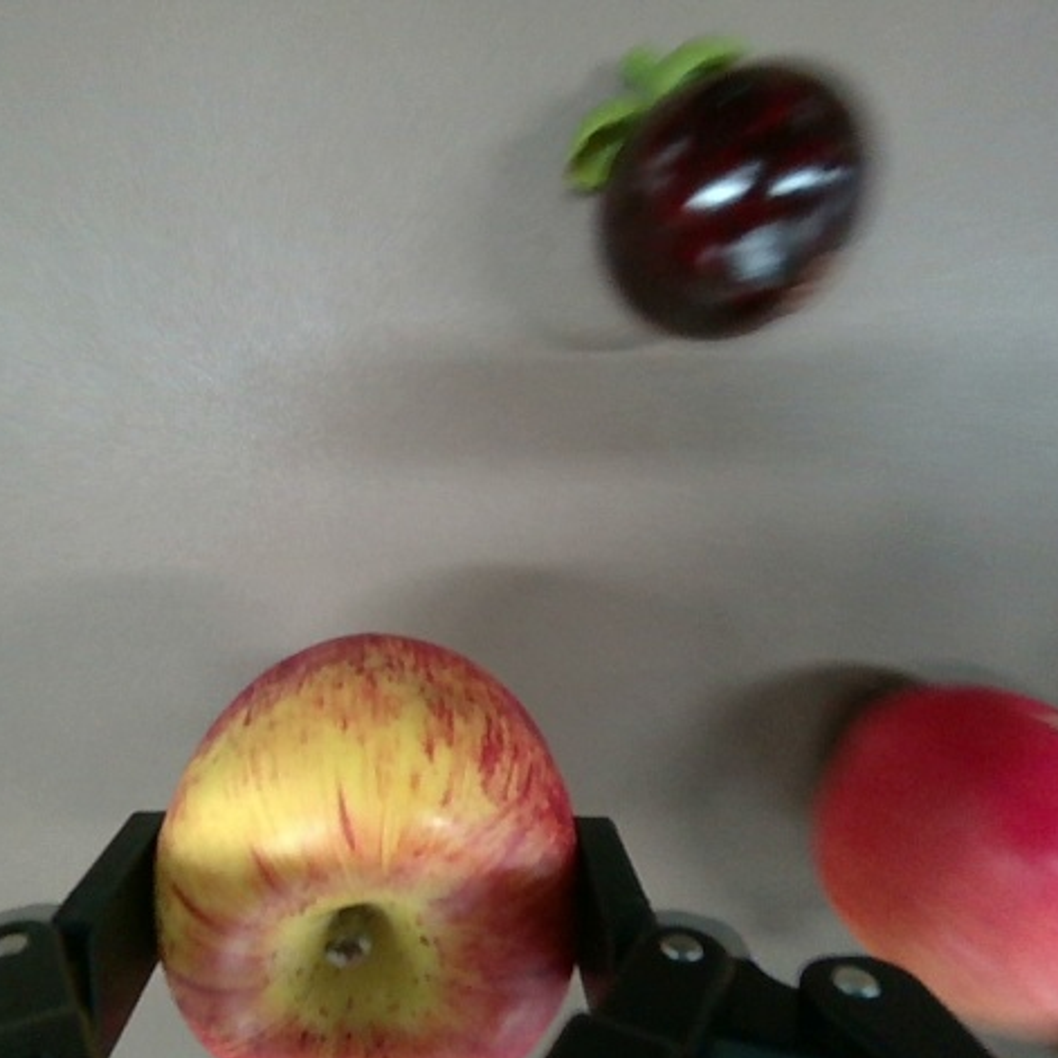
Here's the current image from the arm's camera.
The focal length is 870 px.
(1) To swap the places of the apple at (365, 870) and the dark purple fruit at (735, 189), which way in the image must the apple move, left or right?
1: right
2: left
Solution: 1
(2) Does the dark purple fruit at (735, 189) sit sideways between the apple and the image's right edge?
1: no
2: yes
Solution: 2
